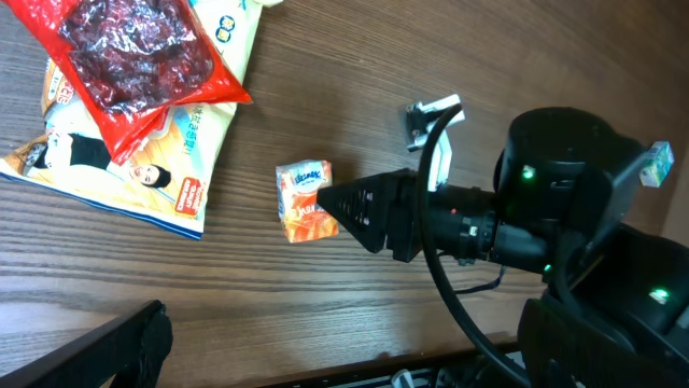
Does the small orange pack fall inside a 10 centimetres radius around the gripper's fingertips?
No.

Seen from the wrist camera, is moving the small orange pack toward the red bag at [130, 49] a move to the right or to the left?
Left.

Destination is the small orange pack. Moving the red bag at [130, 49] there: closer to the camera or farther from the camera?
Farther.

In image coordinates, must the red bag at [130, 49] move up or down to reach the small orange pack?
Down.

